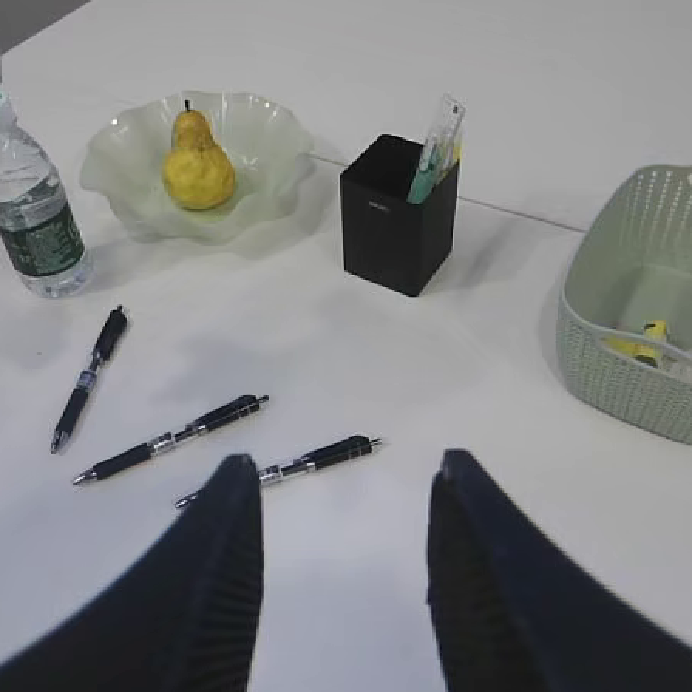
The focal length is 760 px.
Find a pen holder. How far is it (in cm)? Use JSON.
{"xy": [397, 240], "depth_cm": 61.1}
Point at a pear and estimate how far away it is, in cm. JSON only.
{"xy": [198, 173], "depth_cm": 70.5}
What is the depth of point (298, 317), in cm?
63.9
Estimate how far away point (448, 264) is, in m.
0.678
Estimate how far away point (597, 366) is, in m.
0.516
